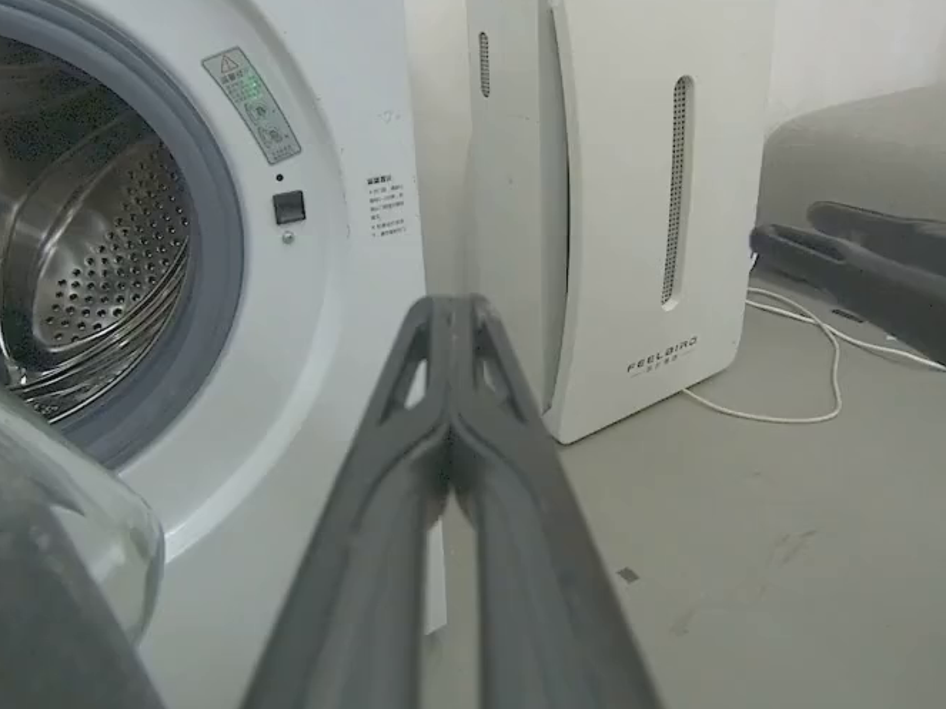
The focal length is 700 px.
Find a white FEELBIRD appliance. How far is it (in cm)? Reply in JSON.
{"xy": [622, 164], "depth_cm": 85.6}
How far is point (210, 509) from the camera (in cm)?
52.4
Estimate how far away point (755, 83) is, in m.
0.94
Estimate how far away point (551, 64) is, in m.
0.80
